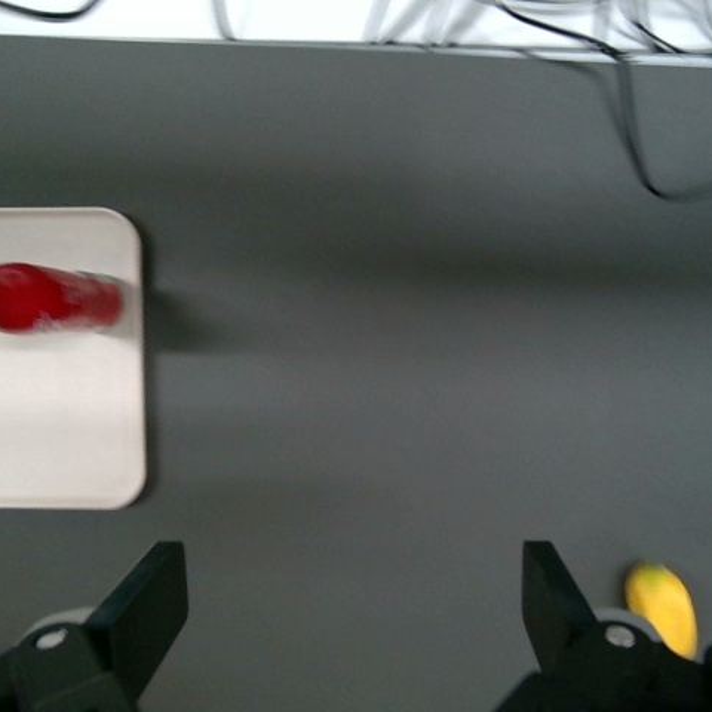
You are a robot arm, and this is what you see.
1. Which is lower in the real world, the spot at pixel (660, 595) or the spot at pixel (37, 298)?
spot at pixel (660, 595)
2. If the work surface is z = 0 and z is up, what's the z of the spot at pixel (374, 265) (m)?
0.000
